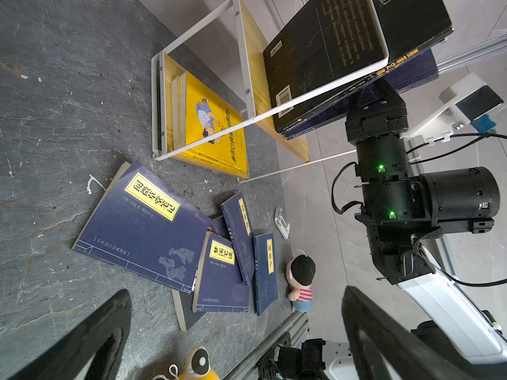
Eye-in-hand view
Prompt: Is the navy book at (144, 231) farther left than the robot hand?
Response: Yes.

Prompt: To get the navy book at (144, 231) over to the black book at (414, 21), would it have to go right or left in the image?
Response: Right.

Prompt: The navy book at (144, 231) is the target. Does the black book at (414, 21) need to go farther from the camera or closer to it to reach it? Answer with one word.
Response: Farther.

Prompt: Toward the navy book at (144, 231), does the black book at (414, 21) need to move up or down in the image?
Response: Down.

